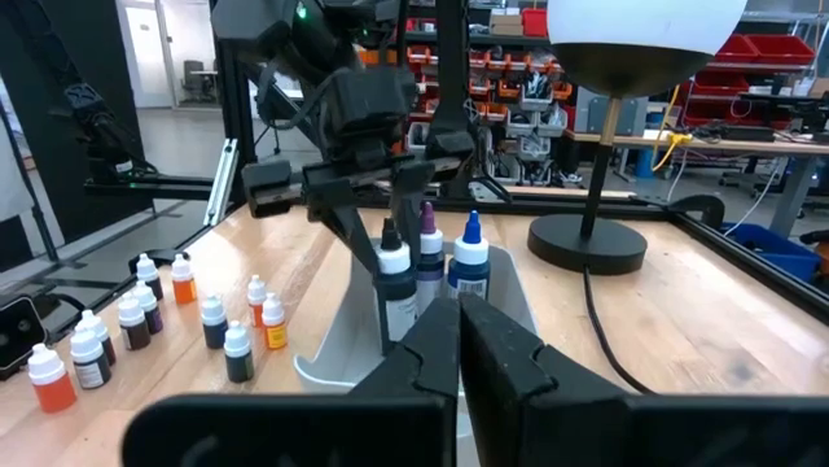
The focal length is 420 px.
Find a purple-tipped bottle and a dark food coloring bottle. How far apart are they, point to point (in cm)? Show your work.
Purple-tipped bottle: pixel (433, 260), depth ≈ 34.1 cm
Dark food coloring bottle: pixel (131, 313), depth ≈ 34.2 cm
Difference in the image plane ≈ 25.0 cm
Depth difference = 34.2 - 34.1 = 0.1 cm
Distance = √(difference in the image plane² + depth difference²) = √(25.0² + 0.1²) = 25.0 cm
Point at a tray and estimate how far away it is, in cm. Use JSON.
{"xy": [346, 358], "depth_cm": 33.5}
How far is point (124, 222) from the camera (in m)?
2.754
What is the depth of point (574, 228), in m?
0.586
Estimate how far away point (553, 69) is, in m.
2.035
